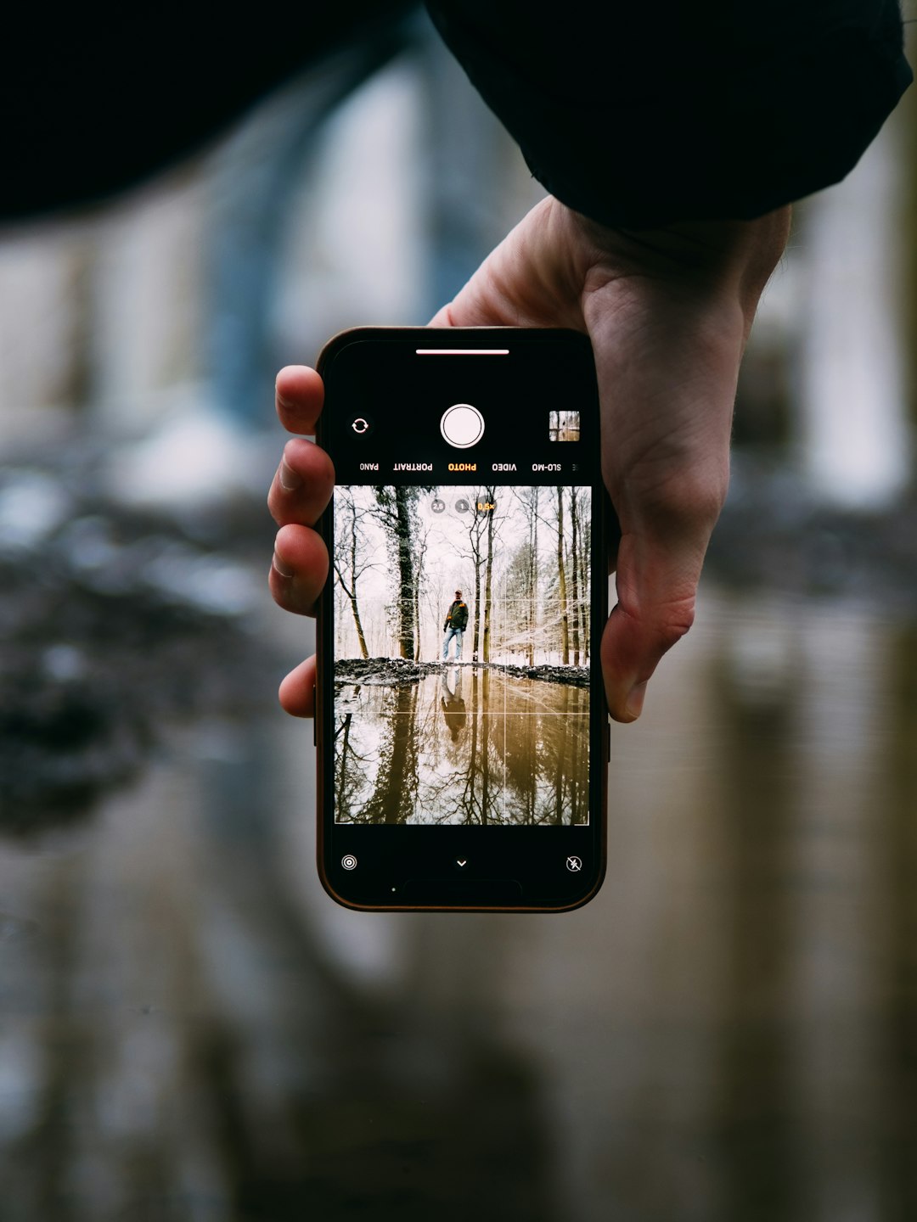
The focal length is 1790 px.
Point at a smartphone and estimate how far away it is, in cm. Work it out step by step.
Position in the image: (463, 621)
Opposite edges: (463, 333), (463, 910)
Size in the image = 910 − 333 = 577 px
True size ≈ 14.9 cm
Distance = focal length × true size / size in the image = 1790 × 14.9 / 577 = 46.2 cm
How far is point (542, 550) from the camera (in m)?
0.463
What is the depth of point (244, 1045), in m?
0.598
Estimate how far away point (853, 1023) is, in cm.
61.4
